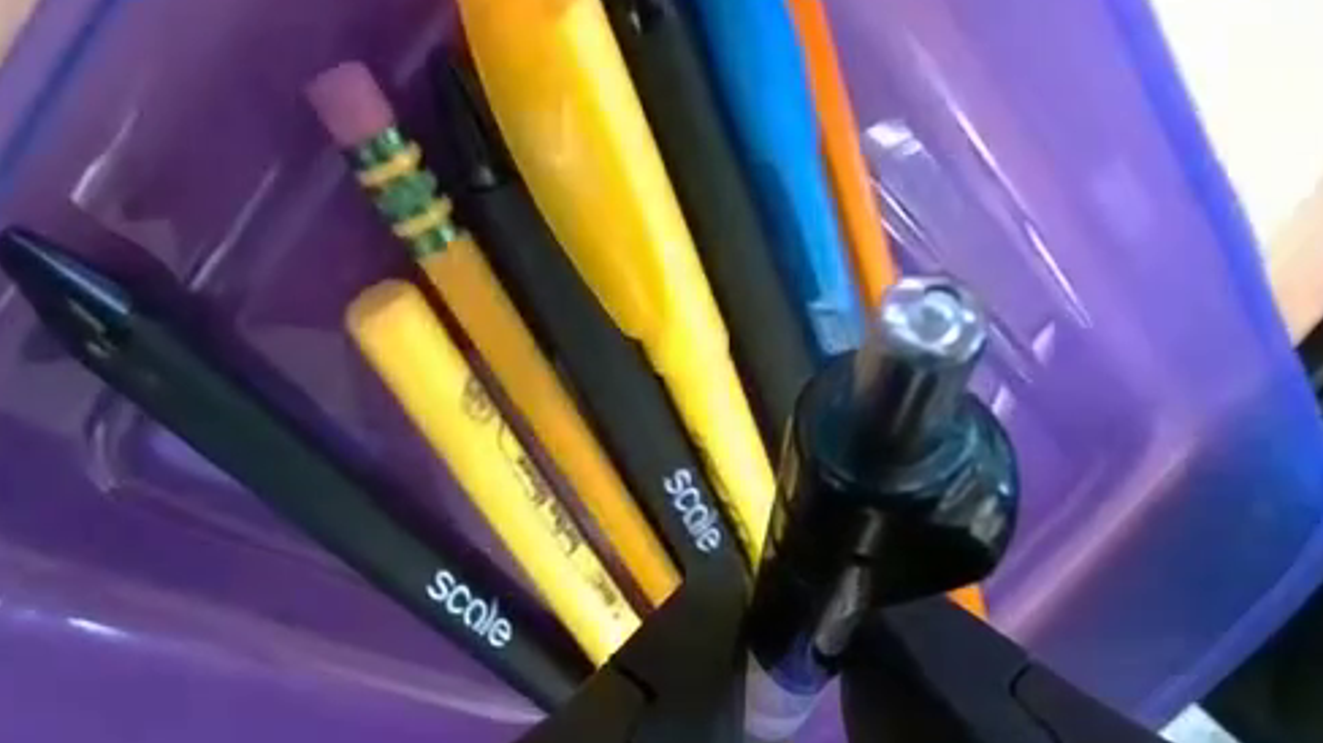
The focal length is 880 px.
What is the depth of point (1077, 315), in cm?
16.7
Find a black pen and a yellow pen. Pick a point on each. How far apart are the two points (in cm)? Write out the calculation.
Black pen: at (117, 329), depth ≈ 9.4 cm
Yellow pen: at (540, 36), depth ≈ 8.9 cm
Gap across the image ≈ 5.5 cm
Depth gap = 9.4 - 8.9 = 0.5 cm
Distance = sqrt(gap across the image^2 + depth gap^2) = sqrt(5.5^2 + 0.5^2) = 5.5 cm
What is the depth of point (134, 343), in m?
0.10
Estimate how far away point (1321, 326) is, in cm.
21.0
